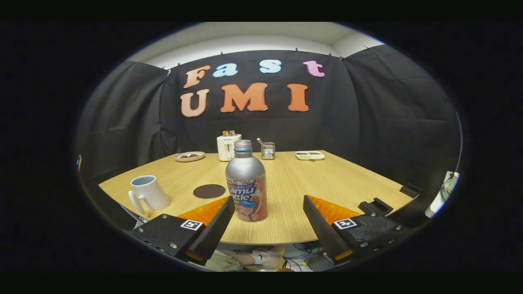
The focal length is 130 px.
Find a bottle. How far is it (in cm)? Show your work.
Location: (244, 170)
Edge pixels: (226, 181), (265, 179)
Size in pixels = √((265 - 226)² + (181 - 179)²) = 39 px
Real size ≈ 5.9 cm
Distance from the camera = focal length × real size / size in pixels = 130 × 5.9 / 39 = 19.7 cm
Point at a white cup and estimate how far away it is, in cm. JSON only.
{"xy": [158, 202], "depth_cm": 21.7}
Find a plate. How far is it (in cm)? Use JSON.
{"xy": [197, 152], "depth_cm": 83.4}
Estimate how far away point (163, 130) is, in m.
0.783
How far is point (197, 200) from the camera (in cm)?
29.7
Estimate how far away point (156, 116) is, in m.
0.720
